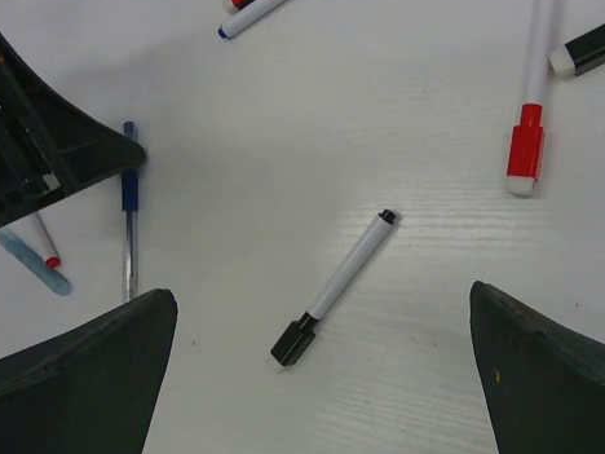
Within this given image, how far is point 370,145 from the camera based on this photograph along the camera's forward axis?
0.277 metres

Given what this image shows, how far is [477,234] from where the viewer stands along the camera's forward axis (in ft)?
0.789

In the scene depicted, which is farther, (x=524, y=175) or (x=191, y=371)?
(x=191, y=371)

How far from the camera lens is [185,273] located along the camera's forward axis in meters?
0.343

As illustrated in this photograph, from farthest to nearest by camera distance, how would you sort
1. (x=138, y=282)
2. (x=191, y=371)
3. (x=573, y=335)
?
(x=138, y=282)
(x=191, y=371)
(x=573, y=335)

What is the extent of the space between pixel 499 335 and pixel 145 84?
0.335 meters

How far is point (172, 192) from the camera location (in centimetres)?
35.7

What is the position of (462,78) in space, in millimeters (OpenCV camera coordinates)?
(80, -75, 252)

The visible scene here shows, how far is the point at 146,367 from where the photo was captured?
0.426ft

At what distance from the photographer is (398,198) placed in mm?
265

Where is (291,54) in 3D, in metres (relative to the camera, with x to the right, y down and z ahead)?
(-0.006, -0.104, 0.312)

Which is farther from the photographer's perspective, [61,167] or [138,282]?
[138,282]

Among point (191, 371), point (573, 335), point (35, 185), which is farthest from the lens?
point (191, 371)

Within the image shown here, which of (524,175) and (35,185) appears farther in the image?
(35,185)

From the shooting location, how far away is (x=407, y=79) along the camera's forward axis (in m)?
0.268

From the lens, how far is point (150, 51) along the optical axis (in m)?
0.382

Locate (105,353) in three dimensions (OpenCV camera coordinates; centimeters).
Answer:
(-4.1, 2.6, 10.8)

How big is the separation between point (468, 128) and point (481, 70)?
29 mm

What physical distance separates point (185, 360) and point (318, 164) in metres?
0.155

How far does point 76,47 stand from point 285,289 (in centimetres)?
28.7

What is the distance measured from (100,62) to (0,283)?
21.4 centimetres

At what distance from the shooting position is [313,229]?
0.292 metres

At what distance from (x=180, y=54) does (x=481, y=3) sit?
209 mm
